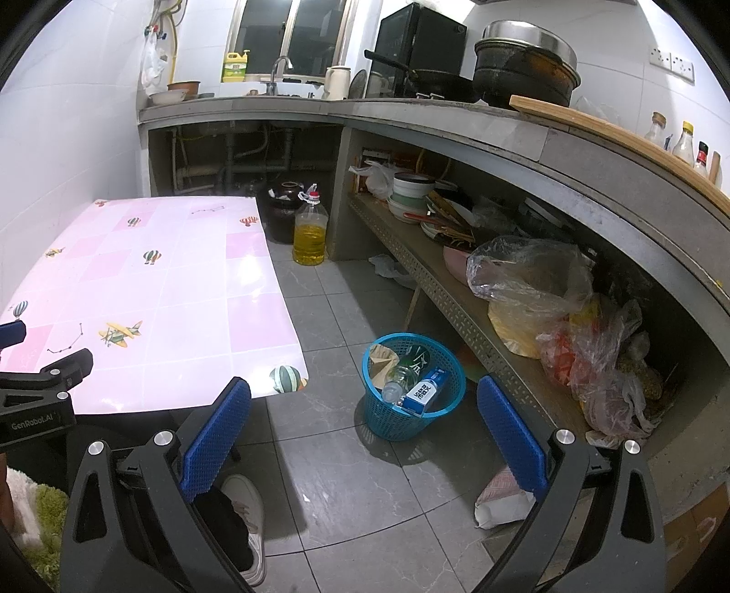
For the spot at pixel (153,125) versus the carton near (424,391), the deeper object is the spot at pixel (153,125).
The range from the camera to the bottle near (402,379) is 56 cm.
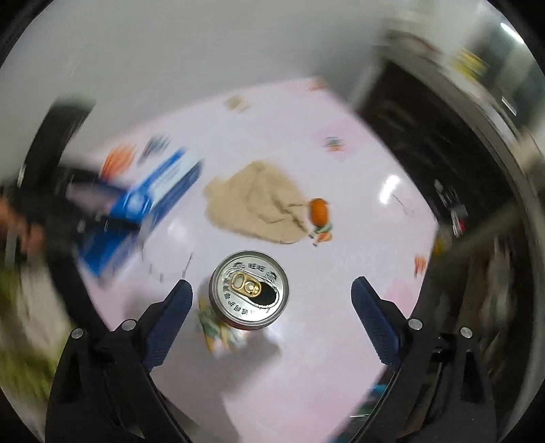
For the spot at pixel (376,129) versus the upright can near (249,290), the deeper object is the spot at pixel (376,129).
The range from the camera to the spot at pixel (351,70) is 73 cm.
